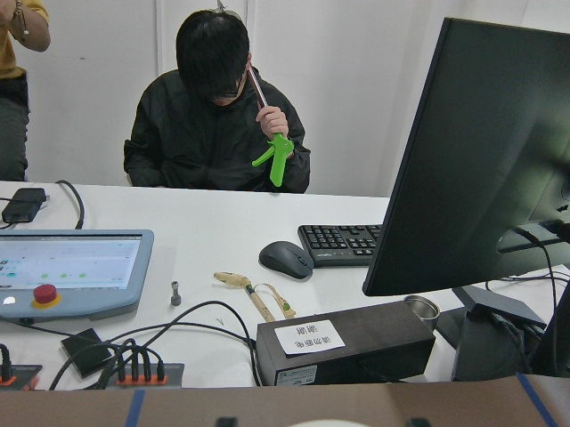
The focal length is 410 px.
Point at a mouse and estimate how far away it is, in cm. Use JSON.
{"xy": [281, 255], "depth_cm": 76.1}
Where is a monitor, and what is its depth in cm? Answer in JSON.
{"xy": [484, 175], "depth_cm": 45.0}
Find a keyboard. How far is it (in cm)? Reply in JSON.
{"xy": [333, 245], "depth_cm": 83.2}
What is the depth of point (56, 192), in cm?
95.9
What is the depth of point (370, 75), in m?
2.18
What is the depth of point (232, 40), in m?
1.12
